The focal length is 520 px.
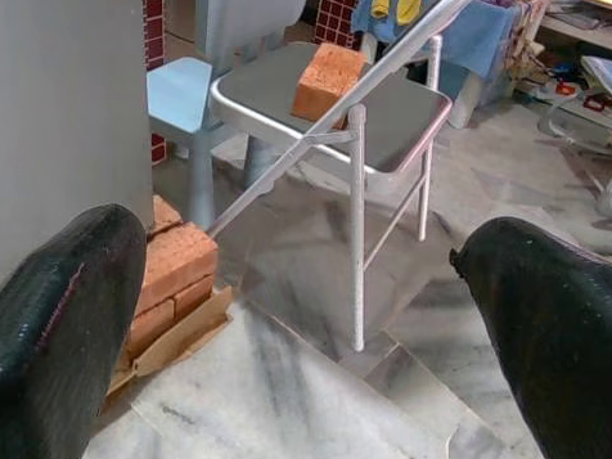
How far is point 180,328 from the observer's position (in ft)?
2.98

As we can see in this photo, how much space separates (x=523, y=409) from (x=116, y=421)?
2.852ft

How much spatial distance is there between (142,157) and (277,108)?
0.25m

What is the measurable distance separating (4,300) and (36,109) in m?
0.59

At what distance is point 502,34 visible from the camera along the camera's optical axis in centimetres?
155.5

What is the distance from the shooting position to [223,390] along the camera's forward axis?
910 millimetres

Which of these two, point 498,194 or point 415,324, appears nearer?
point 415,324

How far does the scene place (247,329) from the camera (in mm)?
1011

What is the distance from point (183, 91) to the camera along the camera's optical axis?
1095 millimetres

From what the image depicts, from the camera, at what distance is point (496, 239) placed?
96 millimetres

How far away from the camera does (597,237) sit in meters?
1.42

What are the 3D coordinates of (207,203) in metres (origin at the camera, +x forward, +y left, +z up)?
(1.092, 0.208, 0.054)

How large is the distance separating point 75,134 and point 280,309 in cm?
56.4

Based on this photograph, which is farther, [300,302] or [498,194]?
[498,194]

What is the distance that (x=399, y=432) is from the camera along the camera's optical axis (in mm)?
914

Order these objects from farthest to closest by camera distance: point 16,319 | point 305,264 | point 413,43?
1. point 305,264
2. point 413,43
3. point 16,319

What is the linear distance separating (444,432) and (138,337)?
545mm

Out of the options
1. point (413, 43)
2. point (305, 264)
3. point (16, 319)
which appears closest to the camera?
point (16, 319)

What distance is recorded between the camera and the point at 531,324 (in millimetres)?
83

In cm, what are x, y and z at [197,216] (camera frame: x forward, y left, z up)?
(109.6, 23.1, 2.7)

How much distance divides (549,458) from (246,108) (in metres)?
0.83

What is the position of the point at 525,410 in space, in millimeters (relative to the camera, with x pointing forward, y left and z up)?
(88, -35, -29)
